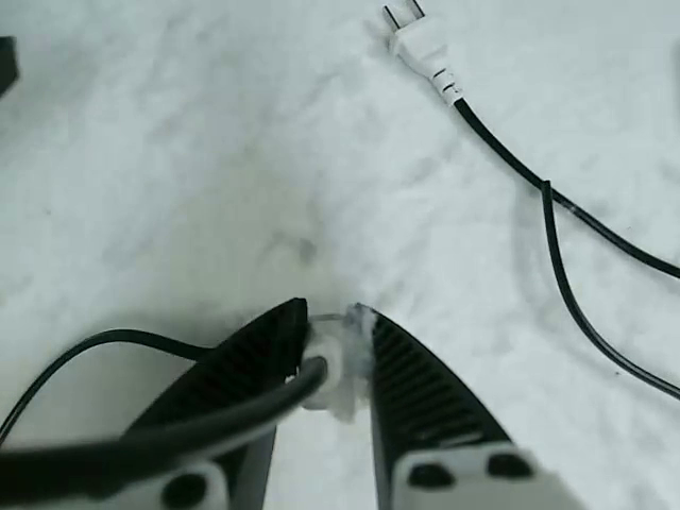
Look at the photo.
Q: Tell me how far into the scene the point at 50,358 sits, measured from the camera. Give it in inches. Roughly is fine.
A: 7 inches
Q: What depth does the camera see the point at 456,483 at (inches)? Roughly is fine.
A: 3 inches
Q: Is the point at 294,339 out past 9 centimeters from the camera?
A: yes
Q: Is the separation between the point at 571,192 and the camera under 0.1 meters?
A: no
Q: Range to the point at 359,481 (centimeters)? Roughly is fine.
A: 18 centimeters
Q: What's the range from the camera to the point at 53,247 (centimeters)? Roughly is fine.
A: 19 centimeters
